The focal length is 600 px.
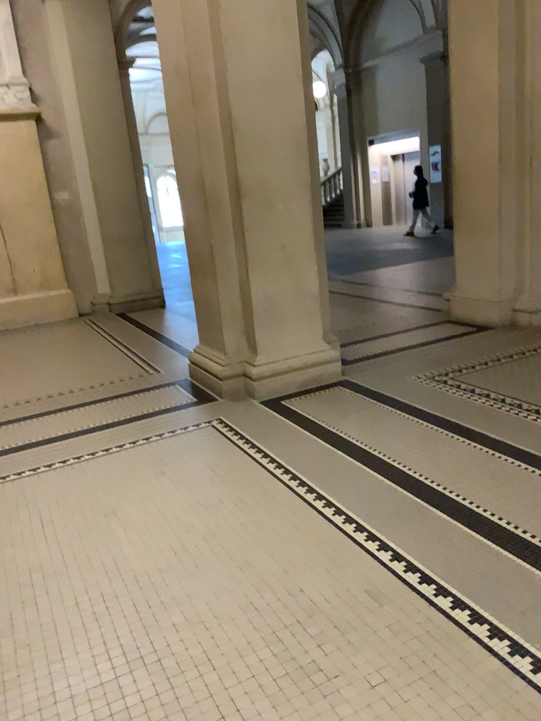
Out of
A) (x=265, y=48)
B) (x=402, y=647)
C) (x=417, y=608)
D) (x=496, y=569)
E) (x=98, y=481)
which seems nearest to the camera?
(x=402, y=647)

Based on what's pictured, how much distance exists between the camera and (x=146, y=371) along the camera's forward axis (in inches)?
196

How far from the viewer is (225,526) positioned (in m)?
2.56

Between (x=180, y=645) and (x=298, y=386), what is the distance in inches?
97.9

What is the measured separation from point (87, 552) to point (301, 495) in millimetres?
950

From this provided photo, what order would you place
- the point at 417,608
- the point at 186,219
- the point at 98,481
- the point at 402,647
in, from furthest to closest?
the point at 186,219, the point at 98,481, the point at 417,608, the point at 402,647

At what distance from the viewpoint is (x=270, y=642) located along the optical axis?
1880mm

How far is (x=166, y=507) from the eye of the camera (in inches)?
110

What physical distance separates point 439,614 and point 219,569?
2.67 feet

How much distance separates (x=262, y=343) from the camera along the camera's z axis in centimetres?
422

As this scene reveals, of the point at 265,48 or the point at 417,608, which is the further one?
the point at 265,48

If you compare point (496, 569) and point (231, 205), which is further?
point (231, 205)

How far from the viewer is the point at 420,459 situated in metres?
2.98

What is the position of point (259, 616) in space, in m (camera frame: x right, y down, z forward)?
(-0.04, 0.86, 2.00)

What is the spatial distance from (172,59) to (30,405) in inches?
103

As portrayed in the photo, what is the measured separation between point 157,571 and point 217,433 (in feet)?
4.41

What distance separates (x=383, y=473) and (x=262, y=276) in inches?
69.1

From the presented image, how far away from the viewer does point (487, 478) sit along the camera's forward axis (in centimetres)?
272

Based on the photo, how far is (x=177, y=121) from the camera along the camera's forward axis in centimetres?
393

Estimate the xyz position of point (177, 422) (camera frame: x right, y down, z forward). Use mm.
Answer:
(-600, 409, 3844)

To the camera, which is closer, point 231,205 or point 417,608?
point 417,608

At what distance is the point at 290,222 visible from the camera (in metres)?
4.12

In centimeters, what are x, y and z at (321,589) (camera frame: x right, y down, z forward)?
(17, 81, 211)
